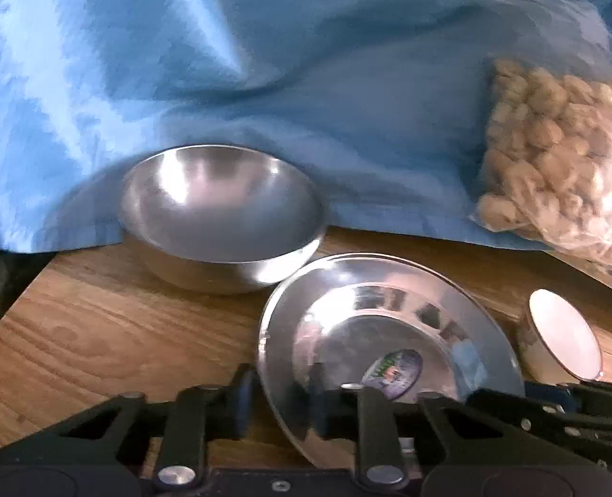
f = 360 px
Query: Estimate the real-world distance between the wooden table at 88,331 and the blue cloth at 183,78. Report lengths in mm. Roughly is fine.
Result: 175 mm
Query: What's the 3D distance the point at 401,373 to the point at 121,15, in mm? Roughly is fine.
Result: 263 mm
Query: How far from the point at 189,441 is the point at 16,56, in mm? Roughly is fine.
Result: 182 mm
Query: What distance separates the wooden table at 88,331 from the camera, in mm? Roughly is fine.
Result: 164 mm
